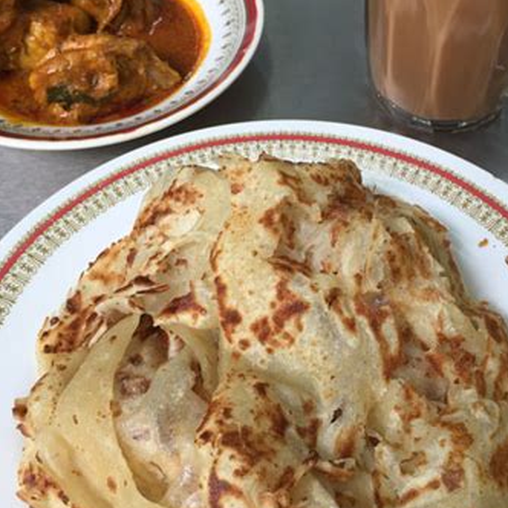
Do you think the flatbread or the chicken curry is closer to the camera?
the flatbread

